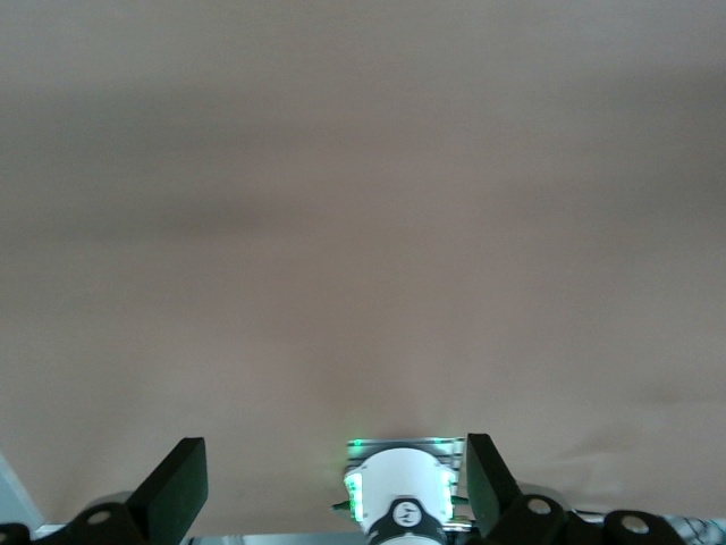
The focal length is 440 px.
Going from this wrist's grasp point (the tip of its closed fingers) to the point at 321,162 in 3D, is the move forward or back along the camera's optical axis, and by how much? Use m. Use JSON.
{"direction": "forward", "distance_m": 0.330}

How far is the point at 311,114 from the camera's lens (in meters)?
0.468

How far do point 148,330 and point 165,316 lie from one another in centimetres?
3.7

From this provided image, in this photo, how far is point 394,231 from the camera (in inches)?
21.14

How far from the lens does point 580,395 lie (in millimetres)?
689

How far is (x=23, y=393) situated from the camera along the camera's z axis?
64.8 centimetres

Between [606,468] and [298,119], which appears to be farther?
[606,468]

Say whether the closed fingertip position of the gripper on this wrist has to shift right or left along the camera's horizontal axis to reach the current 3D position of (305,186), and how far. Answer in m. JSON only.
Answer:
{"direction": "left", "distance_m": 0.060}

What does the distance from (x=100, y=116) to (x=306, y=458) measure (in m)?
0.580

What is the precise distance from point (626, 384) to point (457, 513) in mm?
375

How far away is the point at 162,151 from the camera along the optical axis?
1.583ft

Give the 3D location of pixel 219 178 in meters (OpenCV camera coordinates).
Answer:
(-0.168, -0.112, 0.500)

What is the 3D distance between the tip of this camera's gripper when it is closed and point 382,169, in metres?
0.383

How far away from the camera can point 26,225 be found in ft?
1.706

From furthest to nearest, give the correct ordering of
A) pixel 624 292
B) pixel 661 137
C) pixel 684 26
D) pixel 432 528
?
pixel 432 528
pixel 624 292
pixel 661 137
pixel 684 26

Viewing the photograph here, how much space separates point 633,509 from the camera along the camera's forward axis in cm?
84.3

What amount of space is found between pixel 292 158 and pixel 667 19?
407 millimetres

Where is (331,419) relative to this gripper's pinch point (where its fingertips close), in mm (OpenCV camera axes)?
(-45, 163, 531)

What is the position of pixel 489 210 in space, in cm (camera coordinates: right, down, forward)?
(14.8, -8.0, 52.8)

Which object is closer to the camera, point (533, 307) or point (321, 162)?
point (321, 162)

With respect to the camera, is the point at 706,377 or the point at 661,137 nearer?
the point at 661,137

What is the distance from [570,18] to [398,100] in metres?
0.184

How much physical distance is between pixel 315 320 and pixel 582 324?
0.375 m

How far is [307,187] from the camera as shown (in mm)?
508

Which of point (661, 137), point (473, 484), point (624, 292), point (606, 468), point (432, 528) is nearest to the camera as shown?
point (473, 484)

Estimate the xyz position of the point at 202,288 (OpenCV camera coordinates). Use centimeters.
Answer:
(-21.3, 1.5, 57.0)

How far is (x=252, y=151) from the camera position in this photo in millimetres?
486
